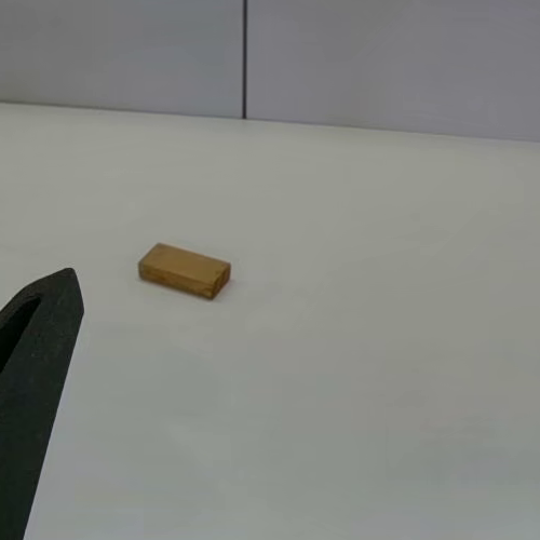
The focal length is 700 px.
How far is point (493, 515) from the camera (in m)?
0.350
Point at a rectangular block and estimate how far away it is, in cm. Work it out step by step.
Position in the image: (178, 268)
Edges: (141, 258), (225, 282)
Size in pixels = sqrt((225 - 141)**2 + (282 - 258)**2) = 87 px
Actual size ~ 6.2 cm
Depth = focal length * actual size / size in pixels = 700 * 6.2 / 87 = 49.9 cm
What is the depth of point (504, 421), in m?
0.399
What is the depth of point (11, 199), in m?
0.562
